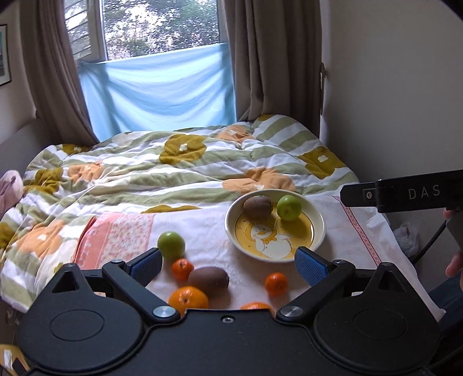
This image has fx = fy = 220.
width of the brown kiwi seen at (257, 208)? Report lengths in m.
~0.061 m
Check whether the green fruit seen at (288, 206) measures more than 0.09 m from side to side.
No
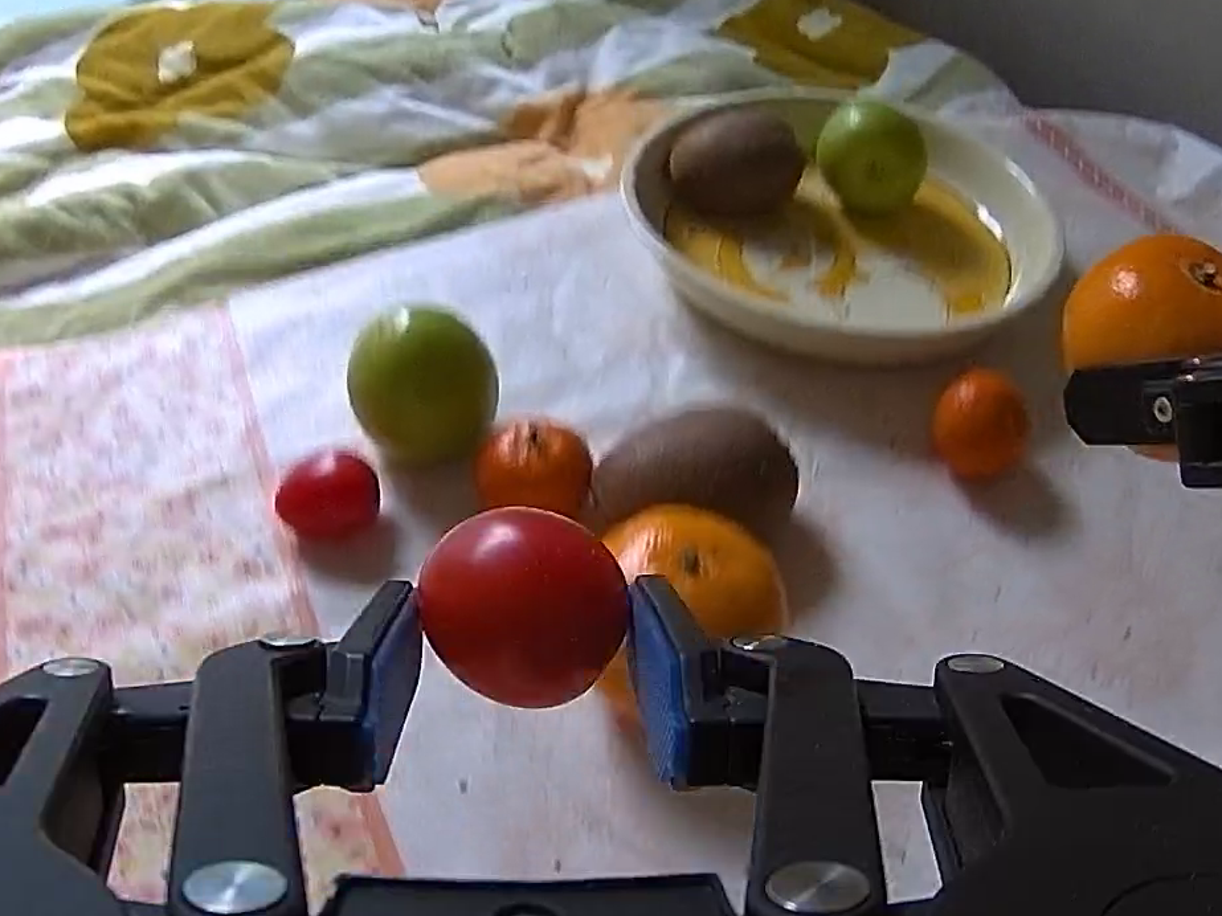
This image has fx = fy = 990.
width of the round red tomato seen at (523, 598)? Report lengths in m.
~0.030 m
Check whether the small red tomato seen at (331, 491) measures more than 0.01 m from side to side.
Yes
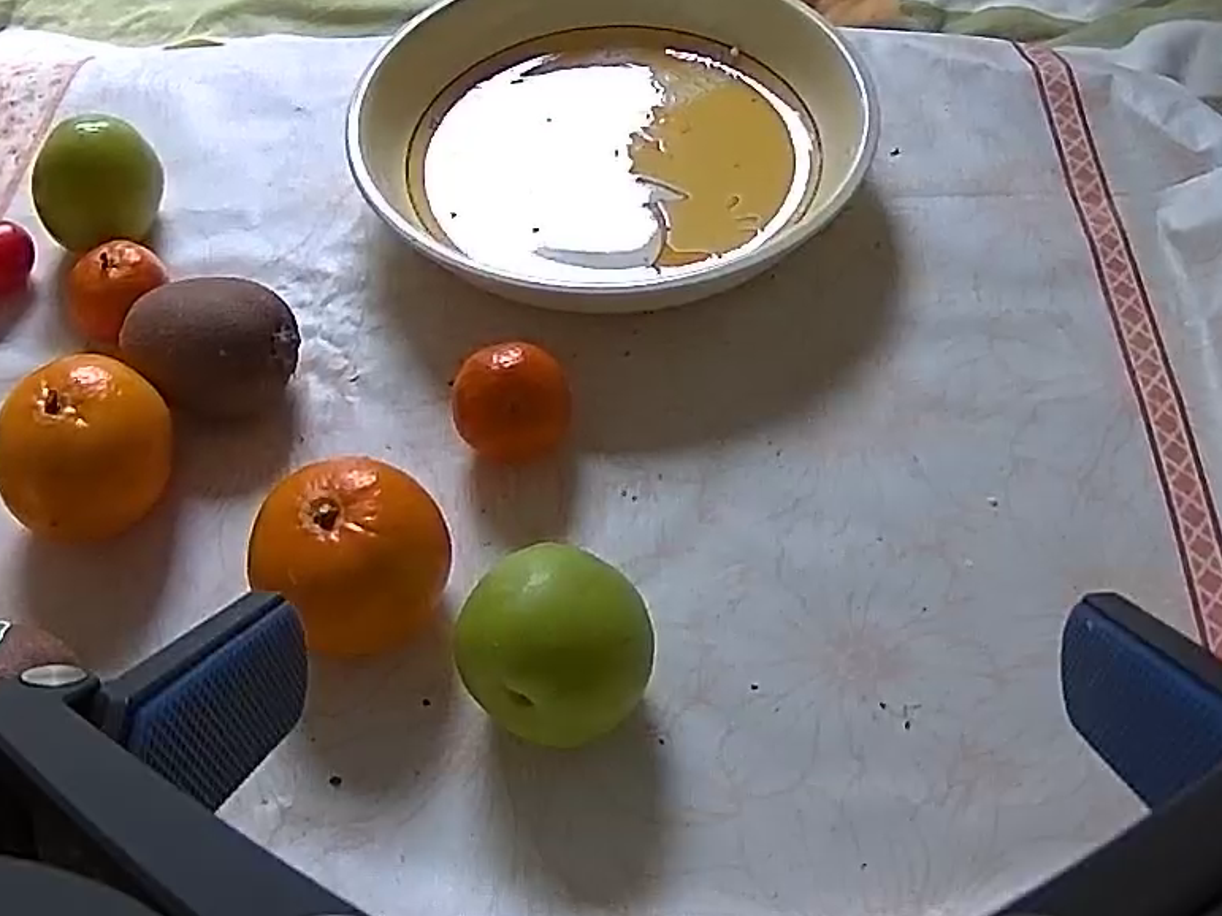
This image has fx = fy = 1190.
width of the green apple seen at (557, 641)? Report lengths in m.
~0.051 m
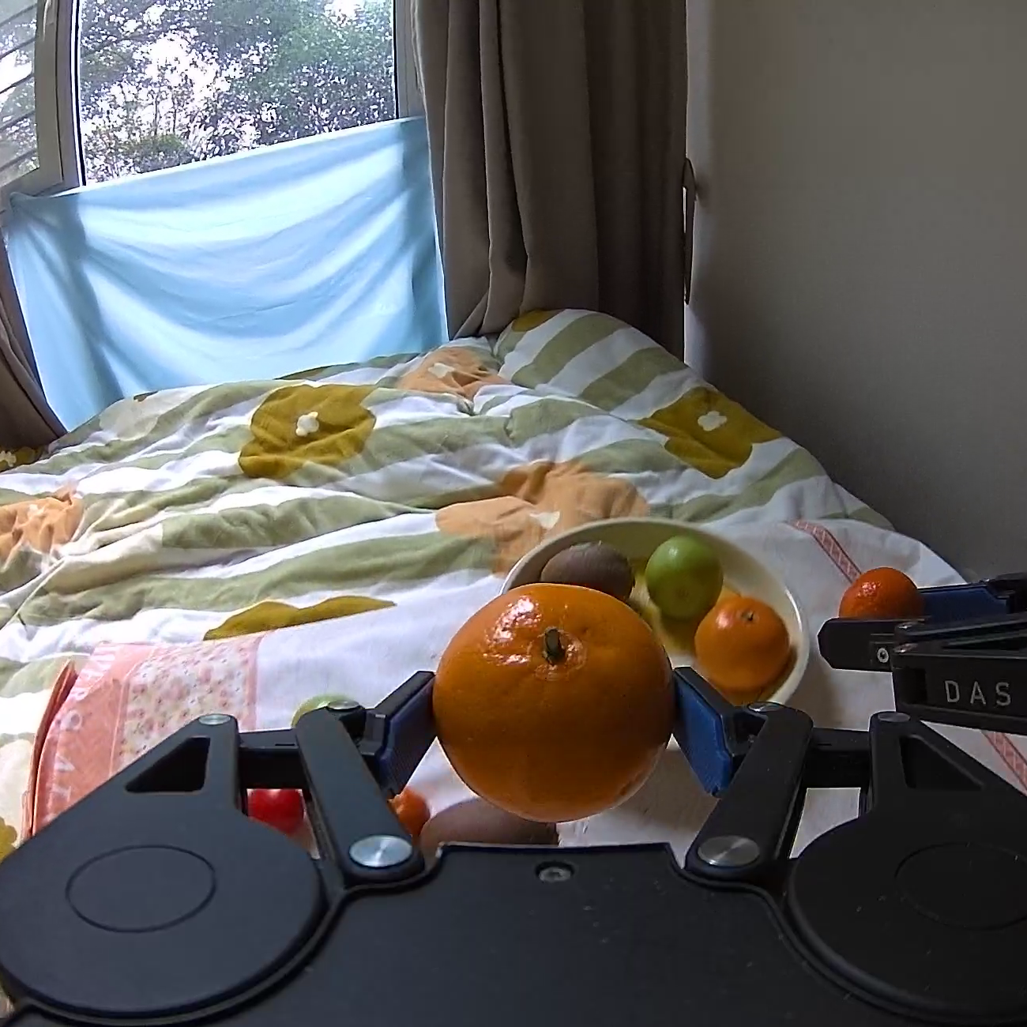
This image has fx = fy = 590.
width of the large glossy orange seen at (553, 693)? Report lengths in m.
~0.054 m
